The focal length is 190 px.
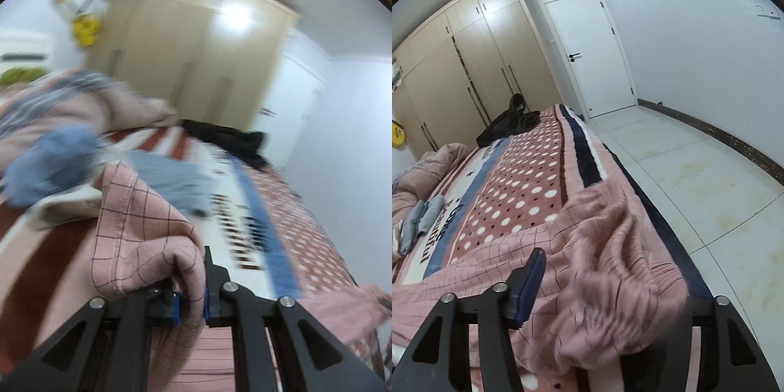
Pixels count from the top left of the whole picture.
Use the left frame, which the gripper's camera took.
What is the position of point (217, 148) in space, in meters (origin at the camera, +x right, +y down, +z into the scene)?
(0.126, -0.275, 1.050)

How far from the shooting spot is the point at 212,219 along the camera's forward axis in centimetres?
44.6

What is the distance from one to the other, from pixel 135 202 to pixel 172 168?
0.37m

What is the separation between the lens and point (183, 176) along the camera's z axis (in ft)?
1.44

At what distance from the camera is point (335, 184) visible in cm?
170.8

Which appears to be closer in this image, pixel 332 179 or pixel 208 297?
pixel 208 297

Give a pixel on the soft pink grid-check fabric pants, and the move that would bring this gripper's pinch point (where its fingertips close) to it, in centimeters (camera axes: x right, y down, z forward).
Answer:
(144, 229), offset (-2.3, -2.2, -3.5)

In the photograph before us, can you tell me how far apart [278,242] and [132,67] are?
209.4cm

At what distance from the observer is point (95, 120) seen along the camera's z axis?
2.004ft

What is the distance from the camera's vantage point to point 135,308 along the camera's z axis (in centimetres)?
6.0

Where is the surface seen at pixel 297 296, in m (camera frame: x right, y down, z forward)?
(0.215, 0.205, 0.300)

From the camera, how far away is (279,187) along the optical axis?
0.86 meters

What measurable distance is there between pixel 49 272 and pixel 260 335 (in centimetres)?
27.9

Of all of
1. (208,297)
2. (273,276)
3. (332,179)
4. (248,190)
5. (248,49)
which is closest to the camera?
(208,297)

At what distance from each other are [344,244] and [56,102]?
2375 mm

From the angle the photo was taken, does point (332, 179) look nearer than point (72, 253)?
No

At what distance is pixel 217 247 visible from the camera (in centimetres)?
36.7

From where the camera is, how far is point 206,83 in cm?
172.3
